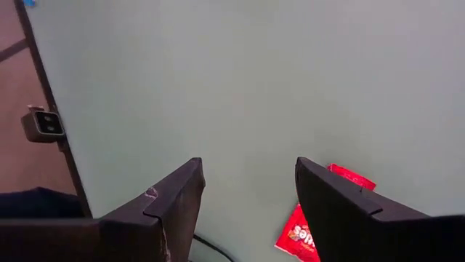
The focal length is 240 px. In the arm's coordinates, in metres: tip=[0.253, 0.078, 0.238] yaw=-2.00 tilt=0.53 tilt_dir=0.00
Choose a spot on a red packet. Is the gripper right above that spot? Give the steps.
Red packet: pixel (301, 229)
Spot straight below the gripper: (278, 163)
Error right in the picture ≈ 0.031 m
Error up in the picture ≈ -0.091 m
Picture right, in the arm's axes = (cos(yaw), sin(yaw)) = (cos(-2.00), sin(-2.00)) = (-0.416, -0.909)
Picture up, in the arm's axes = (-sin(yaw), cos(yaw)) = (0.909, -0.416)
Move = error right · picture right + error up · picture up = 0.031 · (-0.416, -0.909) + (-0.091) · (0.909, -0.416) = (-0.096, 0.010) m
New position = tip + move = (0.253, 0.078) + (-0.096, 0.010) = (0.157, 0.088) m
Distance to move = √((-0.096)² + 0.010²) = 0.097 m
Lined up (within 0.02 m)? 0.097 ≥ 0.02, so no
